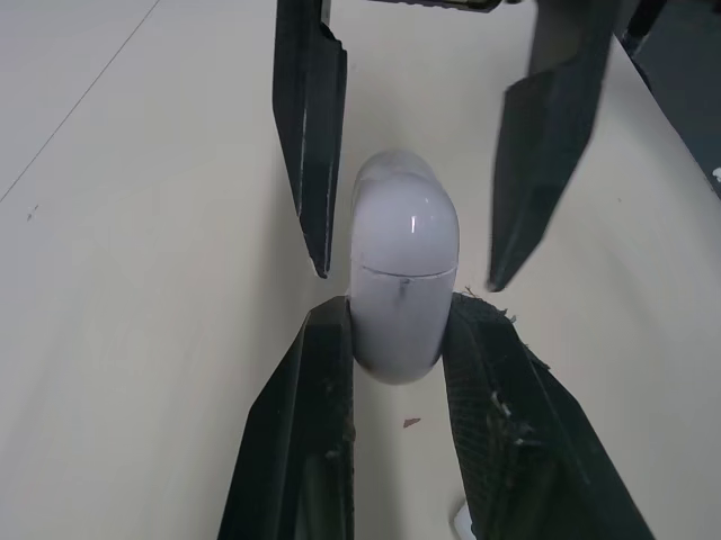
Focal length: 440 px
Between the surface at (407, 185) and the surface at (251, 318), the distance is 5.1 in.
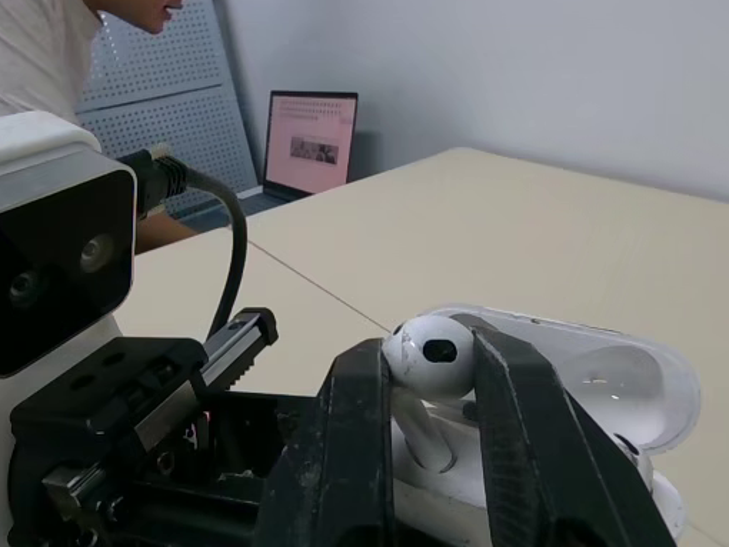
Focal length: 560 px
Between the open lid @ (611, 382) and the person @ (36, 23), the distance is 39.0 in.
